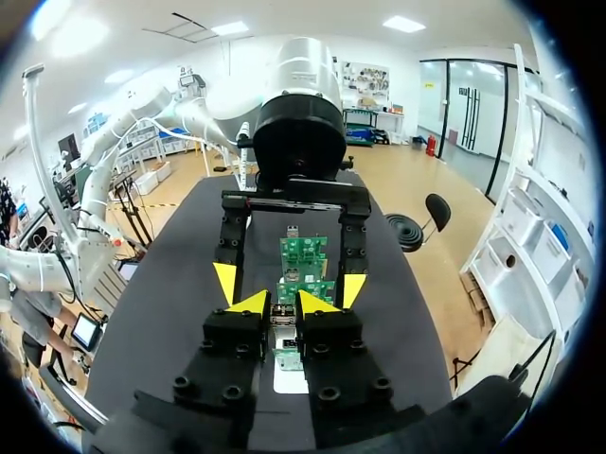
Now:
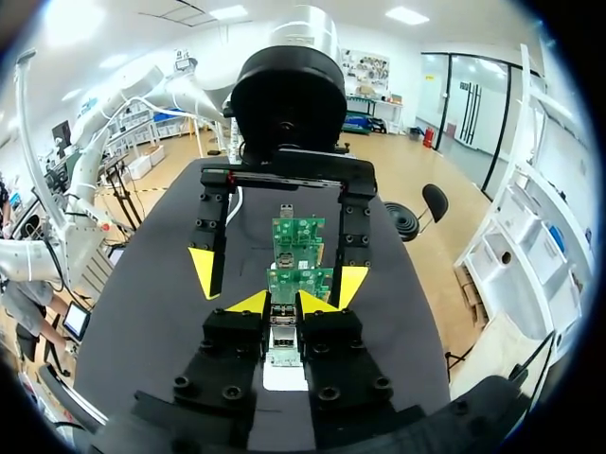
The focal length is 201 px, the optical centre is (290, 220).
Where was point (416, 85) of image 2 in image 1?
[415, 94]
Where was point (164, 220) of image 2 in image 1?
[176, 238]
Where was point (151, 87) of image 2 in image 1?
[160, 109]
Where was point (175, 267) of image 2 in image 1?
[189, 282]
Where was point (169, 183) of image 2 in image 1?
[179, 200]
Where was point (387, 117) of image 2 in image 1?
[390, 128]
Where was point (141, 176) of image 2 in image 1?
[148, 192]
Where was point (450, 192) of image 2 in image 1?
[453, 200]
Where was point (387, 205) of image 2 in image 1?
[391, 217]
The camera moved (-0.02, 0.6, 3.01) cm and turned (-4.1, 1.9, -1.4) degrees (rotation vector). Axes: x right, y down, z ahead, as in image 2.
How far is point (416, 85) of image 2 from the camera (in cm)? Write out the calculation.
In image 1: (415, 94)
Lens distortion: too large to triangulate
Depth: about 291.6 cm
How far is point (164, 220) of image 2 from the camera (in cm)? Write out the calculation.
In image 1: (176, 238)
Lens distortion: too large to triangulate
Depth: about 46.7 cm
